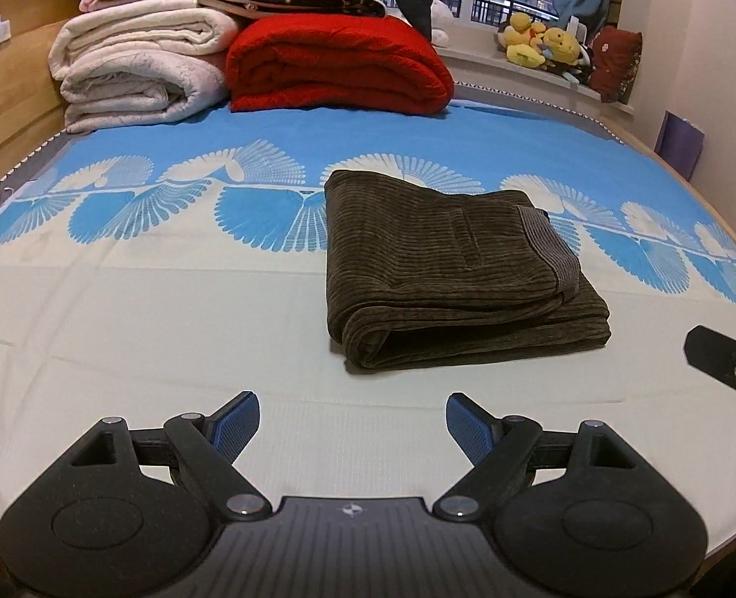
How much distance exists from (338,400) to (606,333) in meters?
0.304

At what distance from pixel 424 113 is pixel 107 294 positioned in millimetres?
838

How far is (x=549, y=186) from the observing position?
654 millimetres

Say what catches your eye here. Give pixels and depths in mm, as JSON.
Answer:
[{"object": "folded red blanket", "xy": [335, 63], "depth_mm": 732}, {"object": "pants", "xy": [452, 272], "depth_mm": 346}, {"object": "bed", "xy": [121, 336], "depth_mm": 319}]

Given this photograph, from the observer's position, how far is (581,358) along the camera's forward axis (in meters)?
0.346

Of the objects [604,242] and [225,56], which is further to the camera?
[225,56]

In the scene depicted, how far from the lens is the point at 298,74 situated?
0.760 meters

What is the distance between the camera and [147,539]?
0.139ft

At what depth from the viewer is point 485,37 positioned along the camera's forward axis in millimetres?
1587

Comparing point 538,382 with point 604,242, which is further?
point 604,242

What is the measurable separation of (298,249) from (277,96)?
0.597 metres

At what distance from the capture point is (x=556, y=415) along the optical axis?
296 millimetres

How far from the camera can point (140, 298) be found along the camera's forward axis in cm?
35.8

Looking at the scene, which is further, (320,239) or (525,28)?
(525,28)

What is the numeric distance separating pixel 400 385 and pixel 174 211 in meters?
0.411

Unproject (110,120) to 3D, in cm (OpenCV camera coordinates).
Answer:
(-72.6, -52.1, 75.3)

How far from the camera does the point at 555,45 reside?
3.636 feet

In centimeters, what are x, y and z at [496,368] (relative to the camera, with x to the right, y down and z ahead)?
(12.3, 6.6, 32.9)
